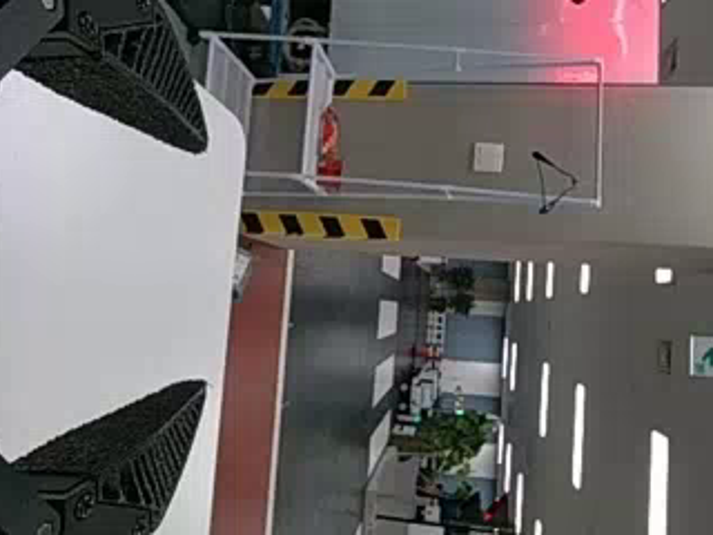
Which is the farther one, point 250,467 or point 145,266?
point 250,467

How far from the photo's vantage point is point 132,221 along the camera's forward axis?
0.427m

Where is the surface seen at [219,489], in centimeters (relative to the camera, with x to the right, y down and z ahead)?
(-65.2, 106.5, 236.6)

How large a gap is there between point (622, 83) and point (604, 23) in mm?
353

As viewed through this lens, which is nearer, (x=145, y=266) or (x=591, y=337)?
(x=145, y=266)

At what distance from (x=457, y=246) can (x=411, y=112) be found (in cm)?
64.8

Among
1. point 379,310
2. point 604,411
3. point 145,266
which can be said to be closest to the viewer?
point 145,266

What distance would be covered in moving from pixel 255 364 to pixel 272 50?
1.606 m

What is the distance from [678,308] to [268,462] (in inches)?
121.15

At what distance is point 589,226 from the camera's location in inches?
75.34

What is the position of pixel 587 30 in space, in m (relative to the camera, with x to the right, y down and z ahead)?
(1.049, -1.082, 2.101)

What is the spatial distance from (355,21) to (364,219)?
100.3 centimetres

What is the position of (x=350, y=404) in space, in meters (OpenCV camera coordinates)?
(-0.052, 1.524, 5.388)

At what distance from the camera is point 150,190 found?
447mm

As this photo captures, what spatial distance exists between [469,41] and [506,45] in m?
0.176

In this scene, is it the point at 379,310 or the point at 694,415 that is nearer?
the point at 694,415

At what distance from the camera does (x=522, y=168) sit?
2.001 meters

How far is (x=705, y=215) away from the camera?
1.815m

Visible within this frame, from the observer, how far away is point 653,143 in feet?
6.179

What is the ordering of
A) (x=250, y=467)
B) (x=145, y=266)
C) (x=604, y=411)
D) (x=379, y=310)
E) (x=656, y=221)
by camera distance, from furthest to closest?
1. (x=379, y=310)
2. (x=604, y=411)
3. (x=250, y=467)
4. (x=656, y=221)
5. (x=145, y=266)

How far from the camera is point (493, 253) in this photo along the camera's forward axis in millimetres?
2430

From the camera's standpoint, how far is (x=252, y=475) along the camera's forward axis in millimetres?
2761

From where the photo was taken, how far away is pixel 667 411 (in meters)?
3.490
